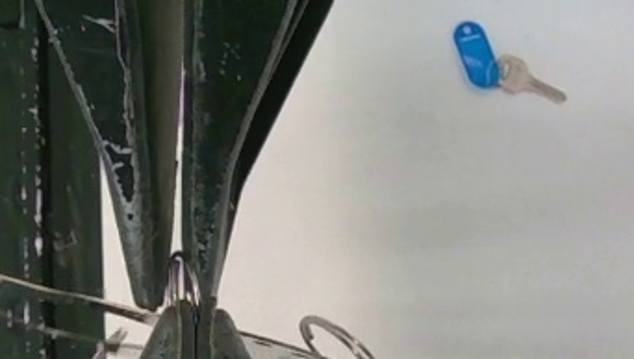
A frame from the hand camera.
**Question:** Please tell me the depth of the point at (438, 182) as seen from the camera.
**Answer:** 53.8 cm

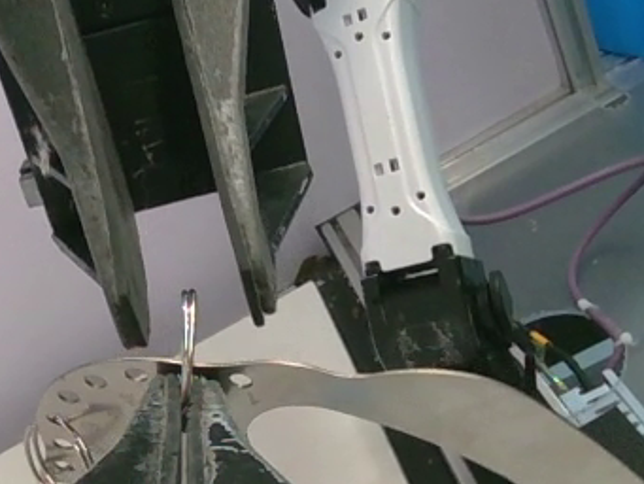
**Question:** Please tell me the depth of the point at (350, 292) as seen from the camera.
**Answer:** 79.8 cm

